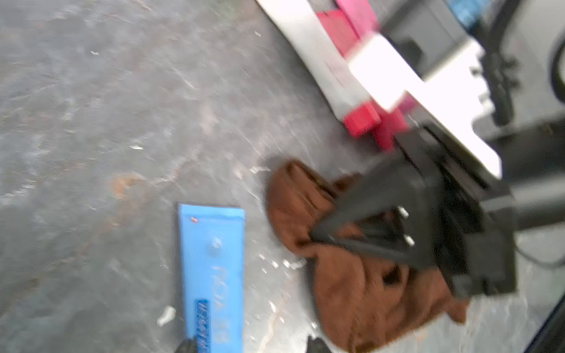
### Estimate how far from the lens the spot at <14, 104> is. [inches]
Looks like 6.3 inches.

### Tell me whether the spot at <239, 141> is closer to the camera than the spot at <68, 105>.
no

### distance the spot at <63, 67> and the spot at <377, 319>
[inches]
About 10.7 inches apart.

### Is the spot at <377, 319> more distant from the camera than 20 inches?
no

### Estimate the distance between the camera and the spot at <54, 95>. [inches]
The depth is 6.8 inches.

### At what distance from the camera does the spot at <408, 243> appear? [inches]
7.6 inches or so.

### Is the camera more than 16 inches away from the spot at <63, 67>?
no

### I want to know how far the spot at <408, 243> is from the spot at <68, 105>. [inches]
The distance is about 9.3 inches.

